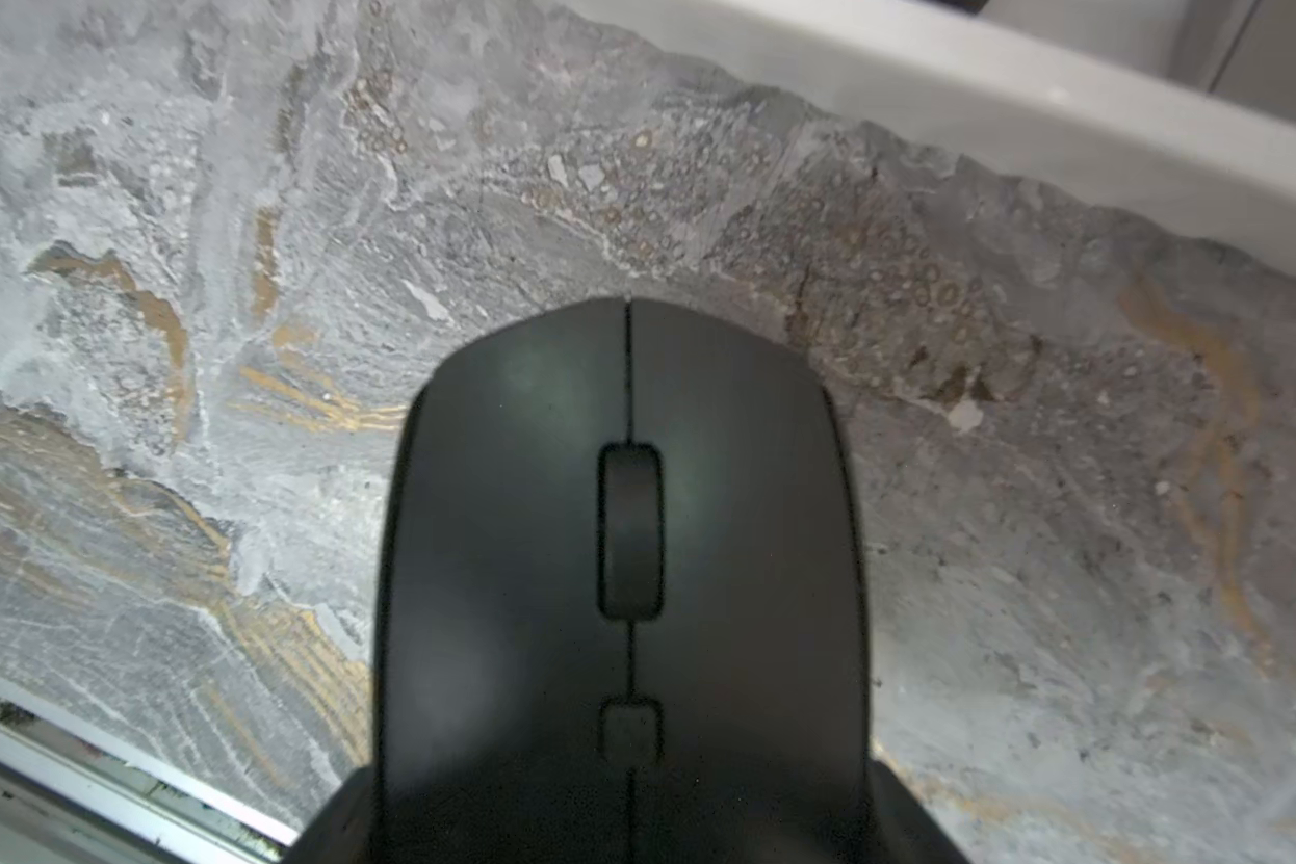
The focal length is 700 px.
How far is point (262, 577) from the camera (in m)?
0.17
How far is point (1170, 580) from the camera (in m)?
0.14
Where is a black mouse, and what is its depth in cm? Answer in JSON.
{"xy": [619, 636], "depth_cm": 7.6}
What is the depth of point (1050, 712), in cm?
14.2
